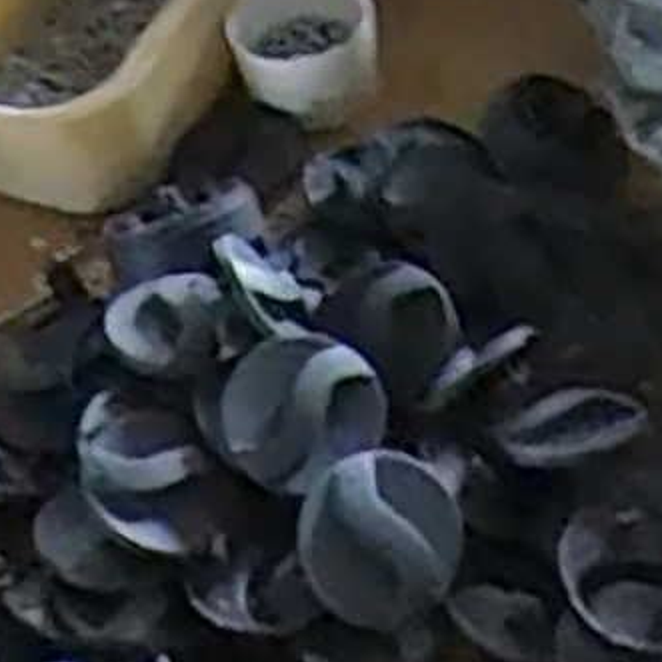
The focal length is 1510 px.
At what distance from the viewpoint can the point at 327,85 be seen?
0.69 metres

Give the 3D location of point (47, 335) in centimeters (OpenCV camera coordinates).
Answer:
(-11.5, 0.1, 63.7)

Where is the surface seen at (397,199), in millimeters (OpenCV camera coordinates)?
(28, -57, 649)

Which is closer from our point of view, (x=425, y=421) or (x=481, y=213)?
(x=425, y=421)

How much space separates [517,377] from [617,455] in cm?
5.1

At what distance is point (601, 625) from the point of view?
1.648 feet

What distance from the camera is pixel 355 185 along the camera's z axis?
2.179 ft

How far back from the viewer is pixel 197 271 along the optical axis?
611 mm

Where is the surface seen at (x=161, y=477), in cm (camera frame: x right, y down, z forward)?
(-5.9, 5.1, 54.8)

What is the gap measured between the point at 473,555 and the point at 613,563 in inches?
1.95

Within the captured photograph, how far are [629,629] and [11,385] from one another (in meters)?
0.27

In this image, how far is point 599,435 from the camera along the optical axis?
0.54 metres

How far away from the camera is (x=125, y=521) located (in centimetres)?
54.2

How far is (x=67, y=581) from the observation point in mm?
547

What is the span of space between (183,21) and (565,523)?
301 millimetres

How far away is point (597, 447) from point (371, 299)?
107 millimetres

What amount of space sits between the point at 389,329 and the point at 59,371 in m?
0.14

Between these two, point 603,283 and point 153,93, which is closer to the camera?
point 603,283

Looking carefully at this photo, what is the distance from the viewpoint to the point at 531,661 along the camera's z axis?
1.706ft

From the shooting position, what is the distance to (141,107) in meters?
0.68

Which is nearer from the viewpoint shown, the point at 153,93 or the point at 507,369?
the point at 507,369
